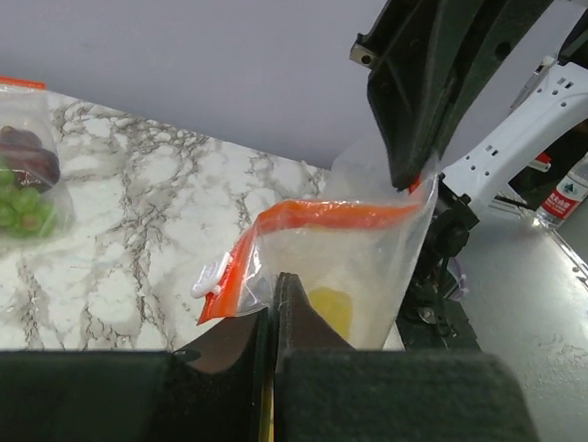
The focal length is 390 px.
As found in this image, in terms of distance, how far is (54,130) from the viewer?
1.811 ft

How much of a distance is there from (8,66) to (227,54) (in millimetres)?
353

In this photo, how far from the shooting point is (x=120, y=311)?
37.2 centimetres

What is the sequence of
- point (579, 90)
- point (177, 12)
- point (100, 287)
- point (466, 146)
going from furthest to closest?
point (466, 146) → point (177, 12) → point (579, 90) → point (100, 287)

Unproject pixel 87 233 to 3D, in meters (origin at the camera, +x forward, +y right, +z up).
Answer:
(0.430, -0.228, -0.014)

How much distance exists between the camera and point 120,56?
0.644 meters

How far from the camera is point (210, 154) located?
0.655m

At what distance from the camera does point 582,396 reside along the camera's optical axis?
0.512 meters

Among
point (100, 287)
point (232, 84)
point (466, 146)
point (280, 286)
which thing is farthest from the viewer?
point (466, 146)

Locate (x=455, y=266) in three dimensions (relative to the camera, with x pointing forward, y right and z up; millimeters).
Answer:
(652, 272, -76)

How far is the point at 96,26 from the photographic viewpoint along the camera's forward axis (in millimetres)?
615

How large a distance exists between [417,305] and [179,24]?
1.831 feet

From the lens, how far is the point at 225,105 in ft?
2.320

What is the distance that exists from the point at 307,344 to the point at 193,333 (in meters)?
0.331

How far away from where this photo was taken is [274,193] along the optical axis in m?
0.635

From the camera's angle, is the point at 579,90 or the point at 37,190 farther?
the point at 579,90

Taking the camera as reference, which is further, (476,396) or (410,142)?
(410,142)

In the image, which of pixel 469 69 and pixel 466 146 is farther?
pixel 466 146

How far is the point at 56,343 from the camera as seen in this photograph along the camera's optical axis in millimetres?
327

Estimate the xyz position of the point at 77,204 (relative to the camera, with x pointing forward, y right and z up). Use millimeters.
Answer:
(459, -255, 19)

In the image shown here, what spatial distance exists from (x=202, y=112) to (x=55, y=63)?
242 mm

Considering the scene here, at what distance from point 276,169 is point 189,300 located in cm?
34.3

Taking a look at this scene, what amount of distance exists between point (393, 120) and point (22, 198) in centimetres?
35.8
